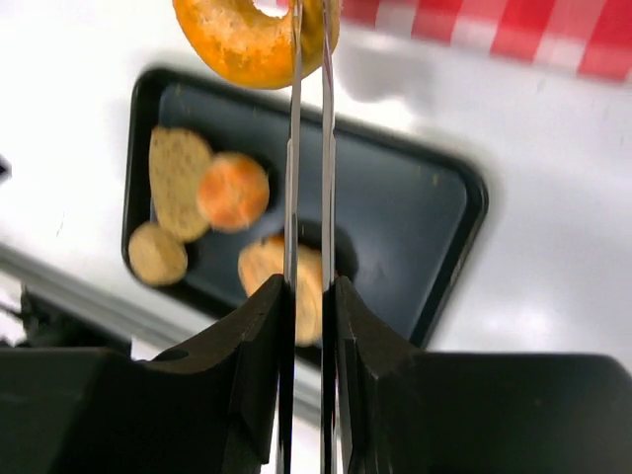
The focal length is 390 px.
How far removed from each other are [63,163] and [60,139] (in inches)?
1.10

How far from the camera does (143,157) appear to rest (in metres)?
0.40

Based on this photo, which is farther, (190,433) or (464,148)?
(464,148)

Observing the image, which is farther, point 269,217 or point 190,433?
point 269,217

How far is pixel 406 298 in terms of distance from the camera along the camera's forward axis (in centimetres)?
35.5

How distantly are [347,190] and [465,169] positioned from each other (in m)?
0.10

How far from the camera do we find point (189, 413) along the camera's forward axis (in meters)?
0.05

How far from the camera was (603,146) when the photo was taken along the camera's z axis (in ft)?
0.89

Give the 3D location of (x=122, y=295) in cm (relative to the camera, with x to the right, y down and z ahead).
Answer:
(-25.8, 7.9, 49.2)

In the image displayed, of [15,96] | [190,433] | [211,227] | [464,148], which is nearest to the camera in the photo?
[190,433]

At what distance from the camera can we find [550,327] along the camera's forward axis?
318 millimetres

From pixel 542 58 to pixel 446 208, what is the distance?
124mm

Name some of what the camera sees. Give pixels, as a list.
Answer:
- ring bread (248,44)

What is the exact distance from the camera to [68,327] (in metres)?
0.52

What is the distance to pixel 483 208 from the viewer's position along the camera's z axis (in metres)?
0.29

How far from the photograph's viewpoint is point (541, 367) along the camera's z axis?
1.29 inches

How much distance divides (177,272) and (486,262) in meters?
0.31

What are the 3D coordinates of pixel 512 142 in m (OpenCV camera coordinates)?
(0.141, -0.069, 0.290)
